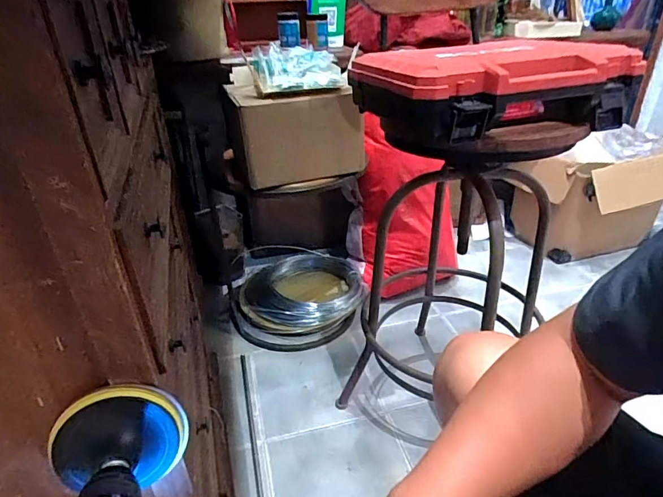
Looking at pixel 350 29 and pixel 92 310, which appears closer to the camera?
pixel 92 310

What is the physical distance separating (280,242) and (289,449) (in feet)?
2.863

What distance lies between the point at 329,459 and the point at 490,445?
0.670m

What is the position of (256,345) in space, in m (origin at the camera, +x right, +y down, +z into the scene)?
(-0.225, 0.292, 1.296)

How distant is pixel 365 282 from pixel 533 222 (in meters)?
0.818

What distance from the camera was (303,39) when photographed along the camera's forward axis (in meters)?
1.460

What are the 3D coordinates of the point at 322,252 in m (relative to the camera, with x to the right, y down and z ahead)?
(-0.037, 0.017, 1.763)

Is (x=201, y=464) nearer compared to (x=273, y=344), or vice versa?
(x=201, y=464)

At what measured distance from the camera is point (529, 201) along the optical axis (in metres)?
1.752

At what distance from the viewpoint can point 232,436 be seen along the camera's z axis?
1.015m

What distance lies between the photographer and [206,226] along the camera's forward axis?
1.464 metres

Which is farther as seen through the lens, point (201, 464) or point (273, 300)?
point (273, 300)

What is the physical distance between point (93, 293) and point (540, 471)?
0.376 m

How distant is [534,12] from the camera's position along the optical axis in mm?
1729

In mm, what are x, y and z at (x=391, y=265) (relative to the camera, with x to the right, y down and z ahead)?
(198, 55, 1424)

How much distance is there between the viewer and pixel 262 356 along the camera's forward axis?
1264mm

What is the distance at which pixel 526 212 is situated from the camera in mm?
1768

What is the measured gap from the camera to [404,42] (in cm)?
144.2

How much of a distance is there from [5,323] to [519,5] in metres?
2.156

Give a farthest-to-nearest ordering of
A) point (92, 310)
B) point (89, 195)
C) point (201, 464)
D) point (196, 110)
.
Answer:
point (196, 110), point (201, 464), point (92, 310), point (89, 195)

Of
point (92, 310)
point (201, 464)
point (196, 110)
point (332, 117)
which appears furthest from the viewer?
point (196, 110)

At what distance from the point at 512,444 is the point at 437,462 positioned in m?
0.066

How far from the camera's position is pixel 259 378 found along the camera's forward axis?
45.98 inches
